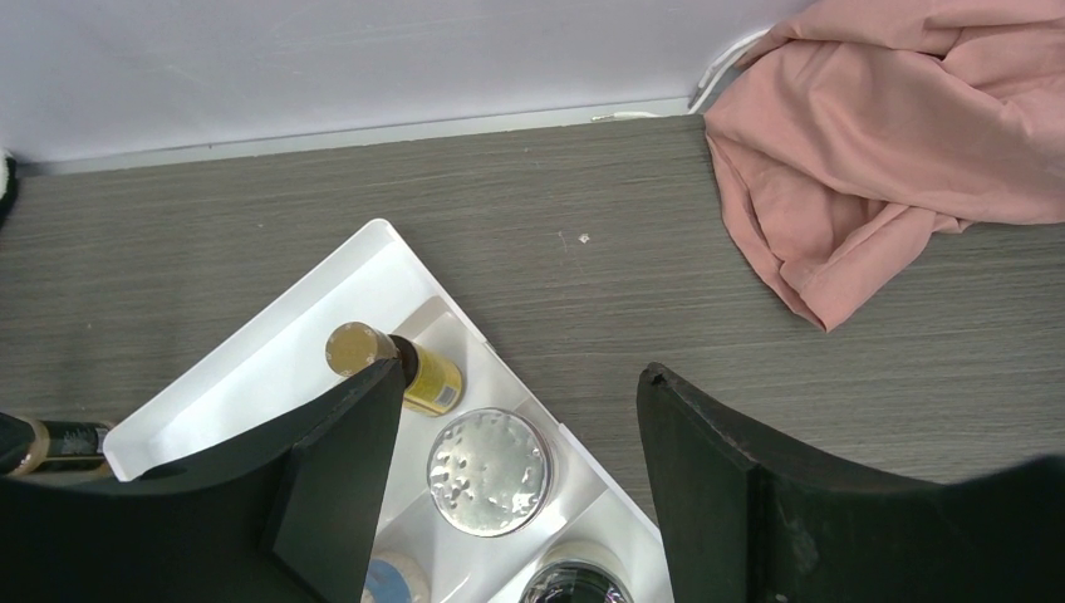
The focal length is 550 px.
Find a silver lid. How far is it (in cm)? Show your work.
Pixel: (490, 471)
Endpoints: (459, 417), (518, 526)
Size in the image = √((518 − 459)² + (526 − 417)²) = 124 px
True size ≈ 5.5 cm
Distance from the camera = focal length × true size / size in the image = 550 × 5.5 / 124 = 24.4 cm
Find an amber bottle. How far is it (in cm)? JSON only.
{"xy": [431, 377], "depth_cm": 33.5}
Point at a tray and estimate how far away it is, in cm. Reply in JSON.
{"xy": [276, 346], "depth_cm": 44.0}
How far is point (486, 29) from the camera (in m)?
0.40
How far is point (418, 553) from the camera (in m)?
0.38
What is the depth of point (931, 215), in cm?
35.8
